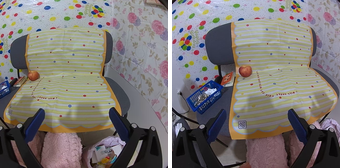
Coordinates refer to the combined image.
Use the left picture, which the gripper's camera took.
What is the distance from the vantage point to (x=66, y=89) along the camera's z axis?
413mm

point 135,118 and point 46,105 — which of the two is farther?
point 135,118

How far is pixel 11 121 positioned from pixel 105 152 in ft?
1.755

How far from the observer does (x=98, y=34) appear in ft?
1.583

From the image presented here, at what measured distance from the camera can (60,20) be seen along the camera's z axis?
49.0 centimetres

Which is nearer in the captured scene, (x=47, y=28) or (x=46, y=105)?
(x=46, y=105)

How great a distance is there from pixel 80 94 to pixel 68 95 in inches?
2.30

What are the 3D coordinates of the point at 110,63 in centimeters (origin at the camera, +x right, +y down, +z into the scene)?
(31.1, -23.3, 86.7)

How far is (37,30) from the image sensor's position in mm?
473

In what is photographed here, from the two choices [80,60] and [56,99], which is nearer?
[56,99]

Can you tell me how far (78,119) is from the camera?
0.905ft

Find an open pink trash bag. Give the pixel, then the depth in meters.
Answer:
(105, 149), 0.348 meters

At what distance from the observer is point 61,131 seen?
25.2cm

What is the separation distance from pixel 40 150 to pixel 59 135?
165 millimetres

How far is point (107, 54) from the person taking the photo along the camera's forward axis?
1.743 ft

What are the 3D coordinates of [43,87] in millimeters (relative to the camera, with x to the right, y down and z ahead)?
(-229, 18, 407)

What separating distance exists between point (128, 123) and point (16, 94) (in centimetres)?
53.1

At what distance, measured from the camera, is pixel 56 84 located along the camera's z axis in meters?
0.441
